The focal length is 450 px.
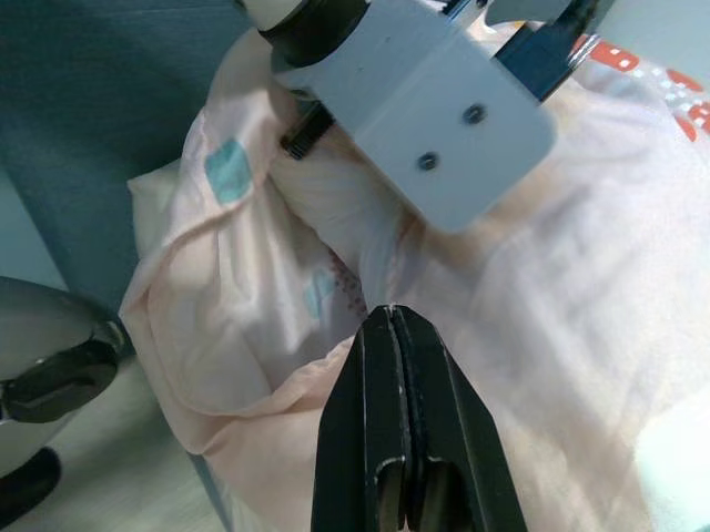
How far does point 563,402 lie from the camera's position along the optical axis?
120mm

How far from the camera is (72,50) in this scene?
0.292m

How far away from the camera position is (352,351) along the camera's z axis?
8.8cm

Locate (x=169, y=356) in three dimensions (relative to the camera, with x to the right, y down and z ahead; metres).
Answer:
(-0.079, 0.040, 0.193)

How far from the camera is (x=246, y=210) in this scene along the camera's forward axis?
207mm

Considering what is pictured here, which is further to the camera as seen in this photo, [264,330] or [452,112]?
[264,330]

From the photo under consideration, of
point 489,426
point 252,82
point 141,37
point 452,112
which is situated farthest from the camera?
point 141,37

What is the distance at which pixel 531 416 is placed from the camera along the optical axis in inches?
4.81

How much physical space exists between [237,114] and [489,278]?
0.121m

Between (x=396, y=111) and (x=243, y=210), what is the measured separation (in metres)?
0.107

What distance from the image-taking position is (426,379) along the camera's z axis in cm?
7.9

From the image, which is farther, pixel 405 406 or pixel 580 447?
pixel 580 447

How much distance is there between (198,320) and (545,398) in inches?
5.56

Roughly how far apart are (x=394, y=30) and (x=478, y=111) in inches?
1.31

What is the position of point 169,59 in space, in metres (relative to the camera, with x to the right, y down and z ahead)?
(-0.134, -0.148, 0.328)

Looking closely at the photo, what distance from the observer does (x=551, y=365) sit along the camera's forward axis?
12.5 centimetres

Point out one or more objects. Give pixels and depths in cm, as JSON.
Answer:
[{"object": "pink pillowcase", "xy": [577, 334], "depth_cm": 13.0}]

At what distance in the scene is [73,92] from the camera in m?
0.309
